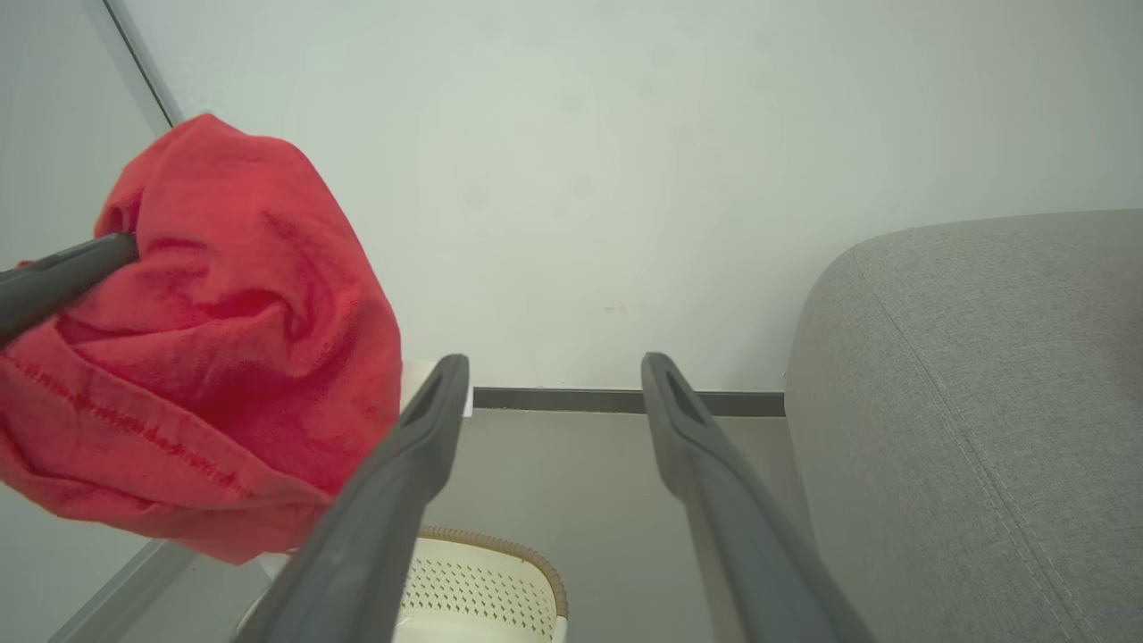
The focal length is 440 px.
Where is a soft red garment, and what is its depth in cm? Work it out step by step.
Position in the image: (200, 394)
Edge pixels: (108, 523), (328, 191)
Span in pixels = √((328 − 108)² + (523 − 191)²) = 398 px
True span ≈ 14.3 cm
Depth = focal length × true span ÷ span in pixels = 440 × 14.3 ÷ 398 = 15.8 cm
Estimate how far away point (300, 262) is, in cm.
16.2
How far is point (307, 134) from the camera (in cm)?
61.6
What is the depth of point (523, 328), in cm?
72.6
